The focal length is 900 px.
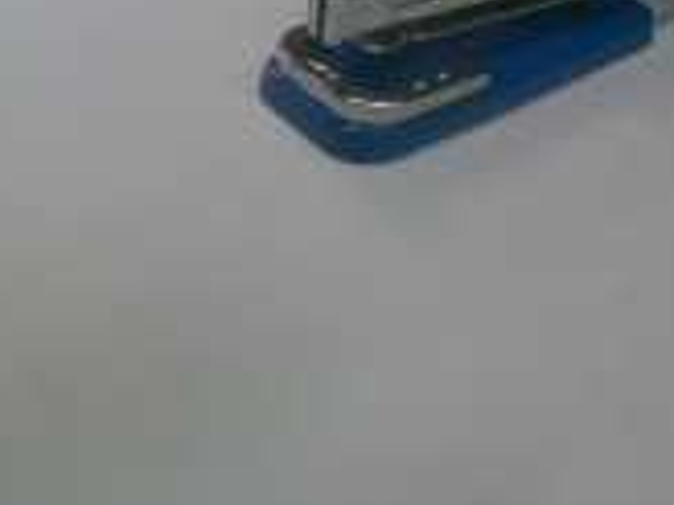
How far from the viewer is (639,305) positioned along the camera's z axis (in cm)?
21.8

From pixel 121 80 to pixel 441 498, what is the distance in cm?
17.3

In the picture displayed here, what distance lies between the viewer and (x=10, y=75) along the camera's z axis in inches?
10.95

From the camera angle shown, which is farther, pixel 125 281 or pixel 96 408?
pixel 125 281

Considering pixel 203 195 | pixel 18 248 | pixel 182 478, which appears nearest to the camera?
pixel 182 478

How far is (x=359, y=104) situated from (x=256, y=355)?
8.4 cm

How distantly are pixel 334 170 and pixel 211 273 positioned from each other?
0.053m

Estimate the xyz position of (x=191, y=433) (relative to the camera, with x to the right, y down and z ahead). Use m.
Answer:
(-0.030, 0.037, 0.180)

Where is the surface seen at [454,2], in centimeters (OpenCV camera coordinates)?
(3.4, -7.4, 26.9)

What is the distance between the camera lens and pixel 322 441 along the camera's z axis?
0.595 ft

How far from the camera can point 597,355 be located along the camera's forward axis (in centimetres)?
20.5

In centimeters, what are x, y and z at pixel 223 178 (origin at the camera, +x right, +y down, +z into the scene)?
(-3.2, -2.0, 24.4)

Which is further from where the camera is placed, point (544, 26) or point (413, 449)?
point (544, 26)

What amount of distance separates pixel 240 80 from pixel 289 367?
121 mm

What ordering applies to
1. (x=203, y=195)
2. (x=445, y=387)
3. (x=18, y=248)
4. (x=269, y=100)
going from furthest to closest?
1. (x=269, y=100)
2. (x=203, y=195)
3. (x=18, y=248)
4. (x=445, y=387)

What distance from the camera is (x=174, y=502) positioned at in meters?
0.168

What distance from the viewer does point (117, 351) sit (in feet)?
0.641

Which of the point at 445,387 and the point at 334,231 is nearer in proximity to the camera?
the point at 445,387

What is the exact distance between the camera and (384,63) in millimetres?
259

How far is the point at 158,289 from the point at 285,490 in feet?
0.207

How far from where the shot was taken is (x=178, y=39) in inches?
11.87

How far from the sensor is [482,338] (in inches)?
8.11

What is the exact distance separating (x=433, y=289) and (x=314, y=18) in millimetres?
87
